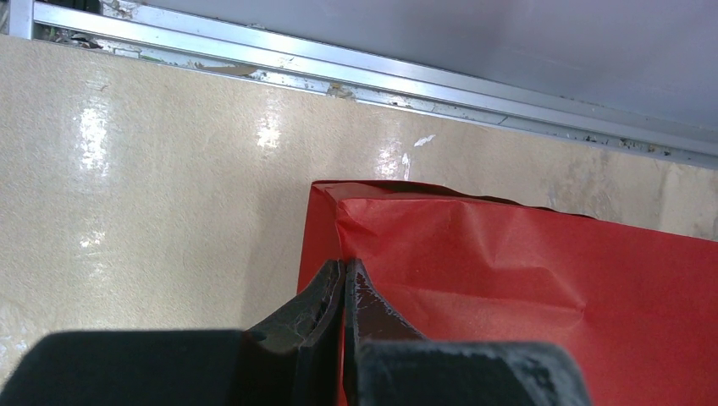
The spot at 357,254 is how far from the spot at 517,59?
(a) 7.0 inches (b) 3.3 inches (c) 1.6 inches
(a) 7.0 inches
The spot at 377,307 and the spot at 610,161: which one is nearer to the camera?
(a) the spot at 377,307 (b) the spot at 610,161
(a) the spot at 377,307
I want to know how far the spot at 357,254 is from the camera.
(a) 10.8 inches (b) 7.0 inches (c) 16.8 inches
(b) 7.0 inches
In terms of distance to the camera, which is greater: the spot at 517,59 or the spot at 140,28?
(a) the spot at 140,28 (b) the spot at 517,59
(b) the spot at 517,59
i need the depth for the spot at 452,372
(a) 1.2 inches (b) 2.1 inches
(a) 1.2 inches
